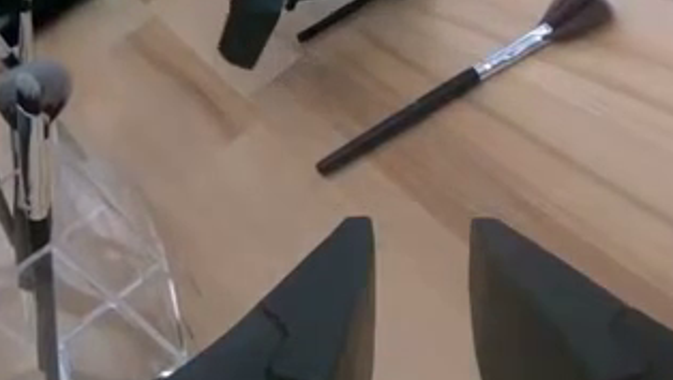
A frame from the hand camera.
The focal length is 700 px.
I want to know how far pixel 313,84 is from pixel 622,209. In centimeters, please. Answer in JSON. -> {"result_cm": 18.0}
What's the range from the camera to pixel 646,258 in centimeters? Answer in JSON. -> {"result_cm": 22.0}
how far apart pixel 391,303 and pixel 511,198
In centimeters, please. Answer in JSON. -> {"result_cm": 5.9}
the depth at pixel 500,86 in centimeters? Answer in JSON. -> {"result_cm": 30.1}
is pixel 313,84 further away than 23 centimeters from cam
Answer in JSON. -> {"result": true}
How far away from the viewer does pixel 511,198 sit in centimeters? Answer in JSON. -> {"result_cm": 25.9}
